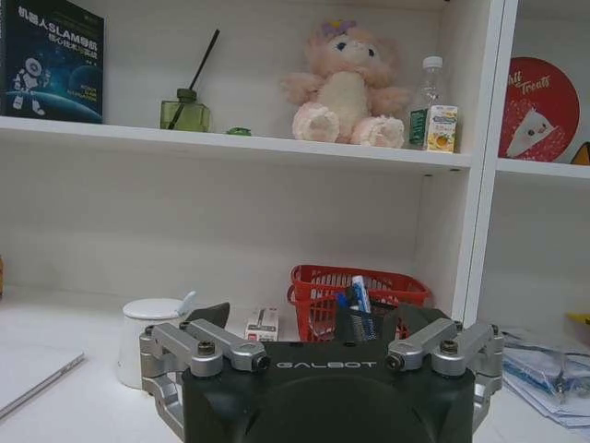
* **sensor-to-surface at (370, 254) distance:** 782 mm
* **distance from camera to the surface at (11, 162):** 799 mm
* **d(the surface at (72, 390), the surface at (386, 223)):** 609 mm
